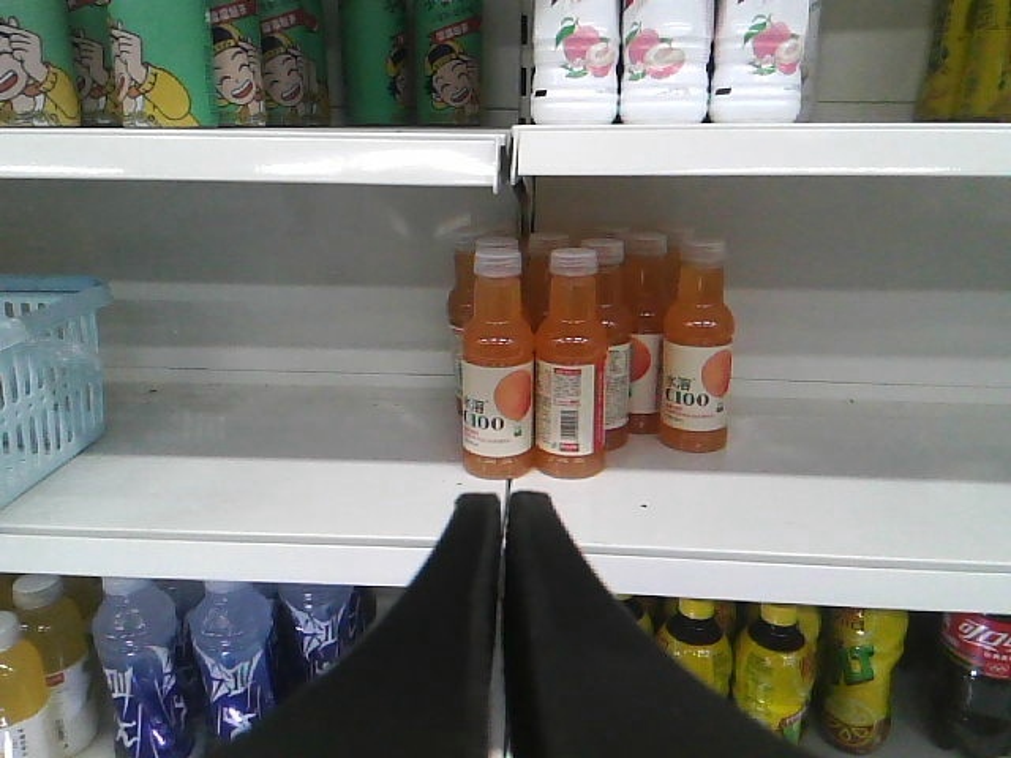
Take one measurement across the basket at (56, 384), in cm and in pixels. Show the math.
Actual span ≈ 18.5 cm
Edge pixels: (56, 278), (56, 468)
Apparent span = 468 - 278 = 190 px
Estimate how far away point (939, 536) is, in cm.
59.2
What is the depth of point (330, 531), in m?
0.601
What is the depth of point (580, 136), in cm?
47.6
